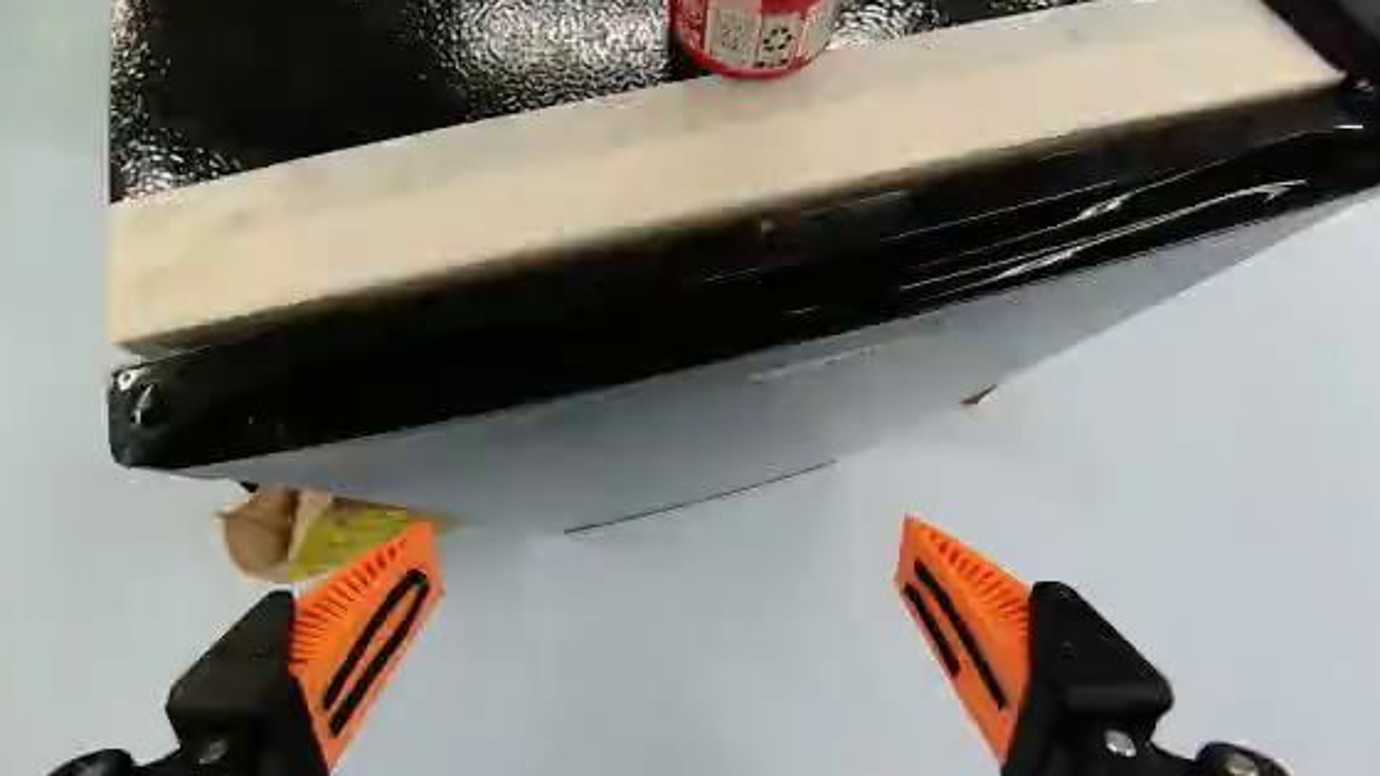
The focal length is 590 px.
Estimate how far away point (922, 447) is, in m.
1.002
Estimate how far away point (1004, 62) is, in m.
0.204
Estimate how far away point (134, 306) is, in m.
0.179
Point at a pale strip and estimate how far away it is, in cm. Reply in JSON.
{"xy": [540, 185], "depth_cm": 19.2}
